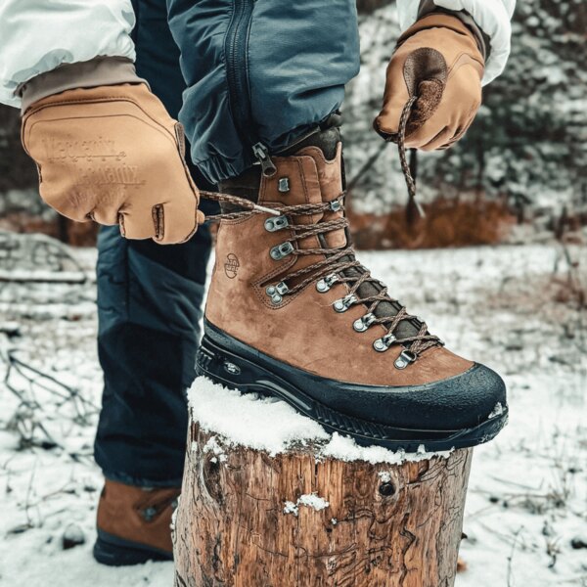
The true width of the tan leather glove at pixel [113, 160] is 12.8 cm.
In real life, the black rubber sole at pixel [323, 415] is about 29.0 cm long.
